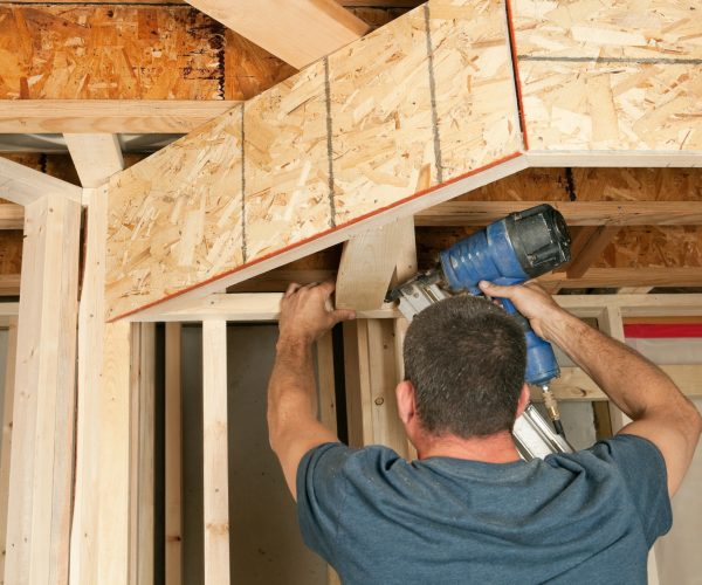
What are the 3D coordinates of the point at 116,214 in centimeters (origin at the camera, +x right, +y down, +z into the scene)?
(-59, -19, 178)

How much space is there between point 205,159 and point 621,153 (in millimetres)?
895

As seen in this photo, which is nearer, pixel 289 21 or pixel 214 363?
pixel 289 21

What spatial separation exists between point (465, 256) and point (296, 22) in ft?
1.91

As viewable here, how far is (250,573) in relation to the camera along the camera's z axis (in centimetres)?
339

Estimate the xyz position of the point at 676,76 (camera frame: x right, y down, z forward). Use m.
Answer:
(0.53, -0.35, 1.16)

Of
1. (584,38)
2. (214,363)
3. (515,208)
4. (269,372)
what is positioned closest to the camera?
(584,38)

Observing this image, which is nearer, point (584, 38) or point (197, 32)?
point (584, 38)

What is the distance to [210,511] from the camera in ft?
5.69

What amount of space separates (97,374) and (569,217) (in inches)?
57.8

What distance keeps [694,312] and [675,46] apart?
231cm

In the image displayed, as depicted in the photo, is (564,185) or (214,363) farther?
(564,185)

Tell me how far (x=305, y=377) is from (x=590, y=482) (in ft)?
2.09

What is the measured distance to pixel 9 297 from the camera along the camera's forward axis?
3.22 metres

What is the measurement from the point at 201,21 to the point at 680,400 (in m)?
1.29

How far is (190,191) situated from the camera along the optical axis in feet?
5.29

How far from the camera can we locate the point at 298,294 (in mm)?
1739

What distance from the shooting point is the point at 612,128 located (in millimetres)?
1125

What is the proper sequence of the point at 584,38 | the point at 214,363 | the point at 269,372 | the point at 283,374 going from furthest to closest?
the point at 269,372, the point at 214,363, the point at 283,374, the point at 584,38

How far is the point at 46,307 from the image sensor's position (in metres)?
1.68

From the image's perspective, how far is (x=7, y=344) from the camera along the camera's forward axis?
135 inches

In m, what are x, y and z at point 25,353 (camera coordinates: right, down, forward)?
(-0.76, 0.14, 1.67)

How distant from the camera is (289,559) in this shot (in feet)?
11.3
